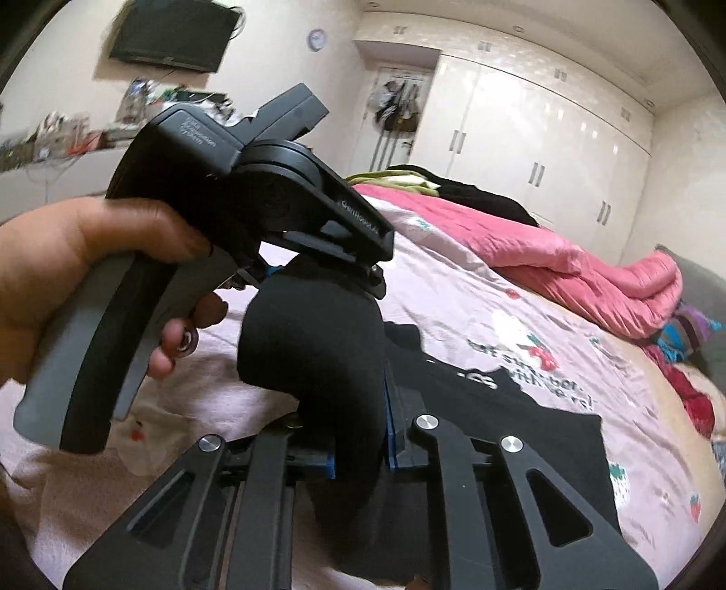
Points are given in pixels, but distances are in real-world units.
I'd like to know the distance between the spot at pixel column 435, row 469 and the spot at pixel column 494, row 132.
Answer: 279.5 centimetres
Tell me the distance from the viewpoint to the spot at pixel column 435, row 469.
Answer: 6.2 centimetres
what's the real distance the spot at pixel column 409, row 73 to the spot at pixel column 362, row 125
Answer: 92.4 centimetres
